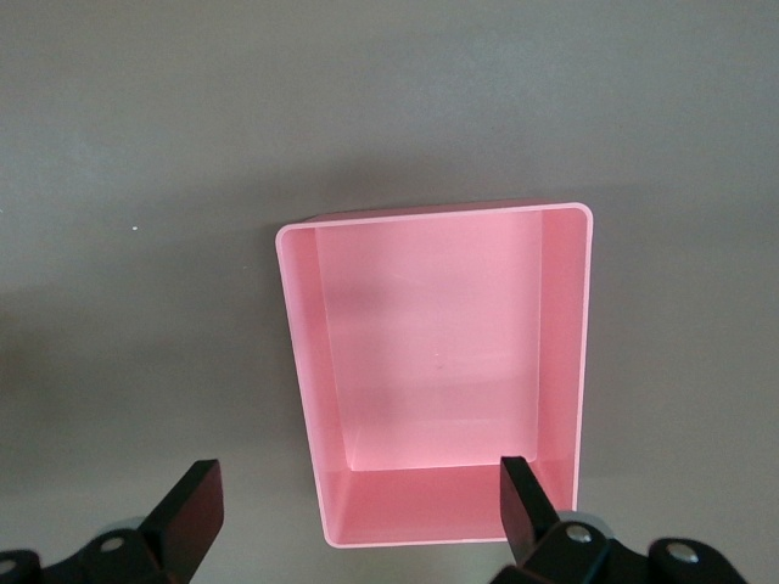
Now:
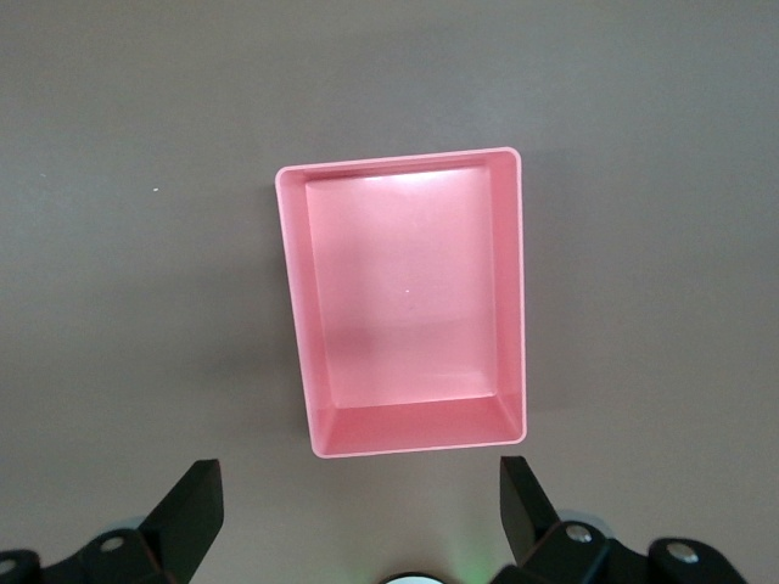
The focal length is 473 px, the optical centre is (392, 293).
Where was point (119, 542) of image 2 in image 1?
on the gripper
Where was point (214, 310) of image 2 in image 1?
[210, 366]
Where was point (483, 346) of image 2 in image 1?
[524, 408]
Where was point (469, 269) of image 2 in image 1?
[511, 324]
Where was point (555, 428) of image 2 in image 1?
[602, 495]
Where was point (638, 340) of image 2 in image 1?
[708, 404]
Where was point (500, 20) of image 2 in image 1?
[568, 15]
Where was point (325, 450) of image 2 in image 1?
[339, 538]
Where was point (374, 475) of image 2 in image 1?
hidden
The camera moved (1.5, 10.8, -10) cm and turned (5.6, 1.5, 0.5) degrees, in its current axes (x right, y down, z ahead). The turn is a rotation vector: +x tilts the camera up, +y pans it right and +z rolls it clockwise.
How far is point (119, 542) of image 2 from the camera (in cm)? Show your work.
Match in image 1: it moves with the camera, so can't triangulate
Depth ≈ 10.4 cm
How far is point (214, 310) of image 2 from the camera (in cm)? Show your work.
Match in image 1: (210, 366)
Lens distortion: small
With the camera's turn undone = (210, 366) rotated by (-5.6, -1.5, -0.5) degrees = (193, 417)
Parallax in y = 417 - 310 = 107 px
Pixels from centre = 417 - 293 = 124 px
Depth = (focal length × move down - pixels from centre × move ahead) / parallax = (473 × 10.8 - 124 × (-10)) / 107 = (5108.4 - (-1240)) / 107 = 6348.4 / 107 = 59.3 cm
